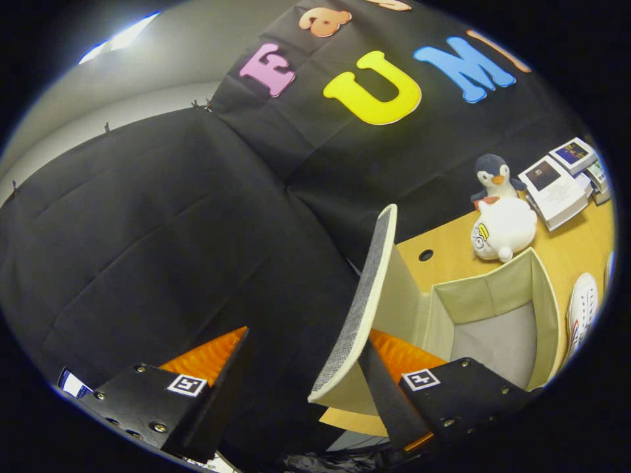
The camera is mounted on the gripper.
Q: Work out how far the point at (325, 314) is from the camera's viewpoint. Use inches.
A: About 34.5in
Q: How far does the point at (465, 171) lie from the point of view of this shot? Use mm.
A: About 612mm
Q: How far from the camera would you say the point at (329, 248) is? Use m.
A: About 1.022m
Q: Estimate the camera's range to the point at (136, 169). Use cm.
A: About 53.2cm
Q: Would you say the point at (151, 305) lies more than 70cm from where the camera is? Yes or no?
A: No
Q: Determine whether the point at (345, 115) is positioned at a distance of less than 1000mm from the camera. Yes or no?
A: Yes
